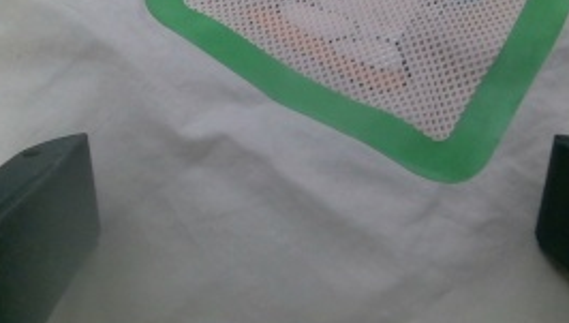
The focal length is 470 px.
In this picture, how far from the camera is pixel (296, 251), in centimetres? Somewhere near 9.0 centimetres.
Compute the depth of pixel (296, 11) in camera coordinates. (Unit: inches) Roughly 4.5 inches.
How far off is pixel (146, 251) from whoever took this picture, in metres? That's 0.091 metres.
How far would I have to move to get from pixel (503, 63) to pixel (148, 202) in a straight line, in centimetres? 8.4 centimetres or so.
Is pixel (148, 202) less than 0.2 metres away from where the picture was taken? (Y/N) Y
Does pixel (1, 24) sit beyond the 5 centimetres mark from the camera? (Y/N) Y
